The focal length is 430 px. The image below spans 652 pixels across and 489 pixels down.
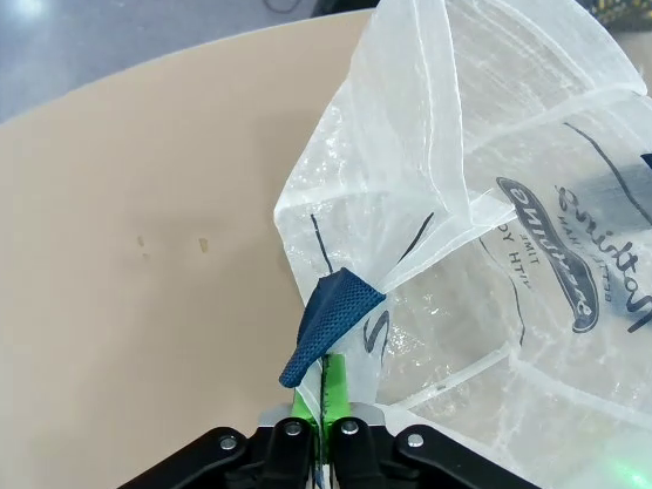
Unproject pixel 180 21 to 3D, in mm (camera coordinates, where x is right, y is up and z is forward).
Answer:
(-496, 759, 1258)

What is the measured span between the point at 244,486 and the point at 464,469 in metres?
0.054

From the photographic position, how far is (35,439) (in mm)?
342

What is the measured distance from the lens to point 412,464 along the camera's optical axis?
0.299 feet

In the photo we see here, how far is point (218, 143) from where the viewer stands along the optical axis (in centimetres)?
37.6

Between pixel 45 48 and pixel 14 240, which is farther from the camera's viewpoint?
pixel 45 48

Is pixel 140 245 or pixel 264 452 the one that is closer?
pixel 264 452

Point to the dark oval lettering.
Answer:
[574,279]

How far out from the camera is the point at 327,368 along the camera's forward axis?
0.141 meters

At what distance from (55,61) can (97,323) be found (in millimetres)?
1345

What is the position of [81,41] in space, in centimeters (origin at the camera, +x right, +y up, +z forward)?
(-86.4, 72.3, 121.8)

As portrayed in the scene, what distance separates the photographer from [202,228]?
0.373 meters

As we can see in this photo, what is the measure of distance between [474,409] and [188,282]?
0.941 feet

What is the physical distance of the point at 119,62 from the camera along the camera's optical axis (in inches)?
48.55

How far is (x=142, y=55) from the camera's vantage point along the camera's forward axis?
4.074 ft

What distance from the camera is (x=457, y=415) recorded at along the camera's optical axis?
14.10 inches

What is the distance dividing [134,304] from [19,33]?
156.1cm

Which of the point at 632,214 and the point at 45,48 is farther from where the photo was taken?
the point at 45,48
